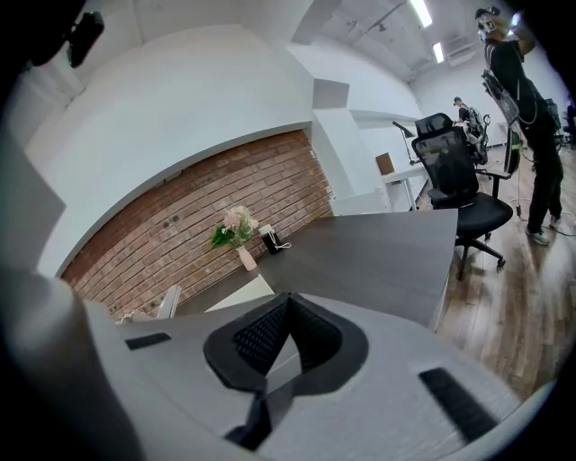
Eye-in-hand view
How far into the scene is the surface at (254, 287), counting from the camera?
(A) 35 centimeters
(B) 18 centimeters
A
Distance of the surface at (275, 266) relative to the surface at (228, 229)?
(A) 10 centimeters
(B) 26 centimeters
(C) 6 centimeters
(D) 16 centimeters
B
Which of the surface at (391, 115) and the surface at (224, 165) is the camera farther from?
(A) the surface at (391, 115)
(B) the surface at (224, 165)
A
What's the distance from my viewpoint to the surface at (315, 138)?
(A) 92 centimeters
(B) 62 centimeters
A
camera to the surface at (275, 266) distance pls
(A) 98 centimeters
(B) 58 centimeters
B
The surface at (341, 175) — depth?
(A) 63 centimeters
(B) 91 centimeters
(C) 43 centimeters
B
